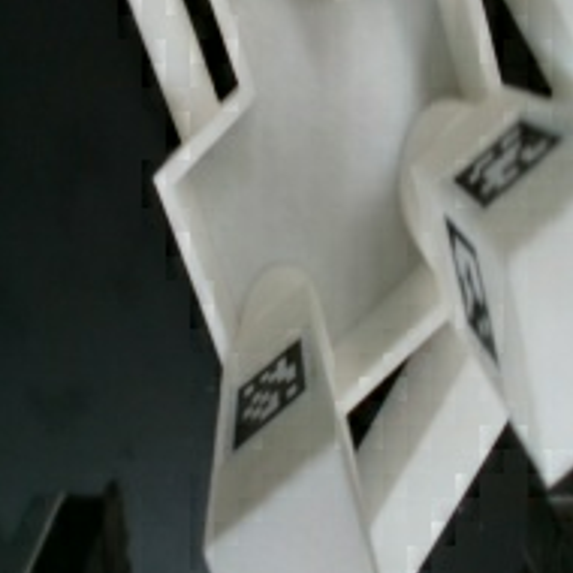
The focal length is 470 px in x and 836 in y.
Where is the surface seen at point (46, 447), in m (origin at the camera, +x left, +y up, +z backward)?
(0.094, -0.036, -0.189)

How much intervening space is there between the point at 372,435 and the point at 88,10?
13.8cm

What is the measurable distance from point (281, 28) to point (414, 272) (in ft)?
0.23

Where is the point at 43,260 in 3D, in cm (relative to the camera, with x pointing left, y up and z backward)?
(8.9, 0.5, -17.7)

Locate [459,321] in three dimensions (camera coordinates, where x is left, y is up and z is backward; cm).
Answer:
(-5.2, -0.6, -14.4)

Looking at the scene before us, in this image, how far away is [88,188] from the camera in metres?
0.17

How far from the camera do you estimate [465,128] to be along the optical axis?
14.3cm

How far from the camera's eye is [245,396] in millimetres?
132

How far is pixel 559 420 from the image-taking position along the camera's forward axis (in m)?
0.10

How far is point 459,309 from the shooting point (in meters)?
0.14

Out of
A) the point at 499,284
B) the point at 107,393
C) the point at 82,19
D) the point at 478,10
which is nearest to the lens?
the point at 499,284

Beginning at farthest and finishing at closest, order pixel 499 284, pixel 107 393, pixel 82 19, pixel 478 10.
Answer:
pixel 107 393 → pixel 82 19 → pixel 478 10 → pixel 499 284

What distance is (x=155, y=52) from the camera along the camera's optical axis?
0.15 m

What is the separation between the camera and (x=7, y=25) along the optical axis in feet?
0.54

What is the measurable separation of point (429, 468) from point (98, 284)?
0.13 metres

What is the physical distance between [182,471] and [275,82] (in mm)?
95

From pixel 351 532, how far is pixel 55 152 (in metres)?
0.13

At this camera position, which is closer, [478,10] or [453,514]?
[478,10]

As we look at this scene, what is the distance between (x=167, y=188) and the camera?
14.6cm

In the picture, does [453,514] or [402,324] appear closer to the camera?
[402,324]

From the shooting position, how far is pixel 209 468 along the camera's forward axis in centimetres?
19.5

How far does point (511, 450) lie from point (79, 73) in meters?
0.19

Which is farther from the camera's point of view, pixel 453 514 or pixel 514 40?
pixel 453 514
